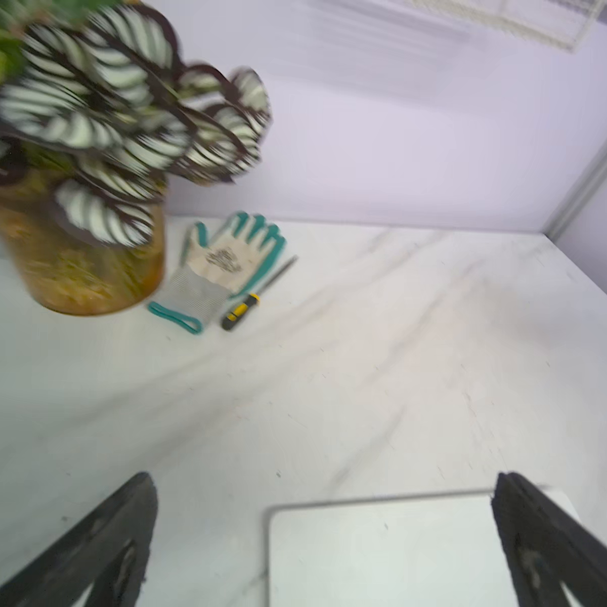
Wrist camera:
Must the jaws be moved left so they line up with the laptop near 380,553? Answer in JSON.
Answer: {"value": false}
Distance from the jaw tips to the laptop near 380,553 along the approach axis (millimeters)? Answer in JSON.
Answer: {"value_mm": 94}
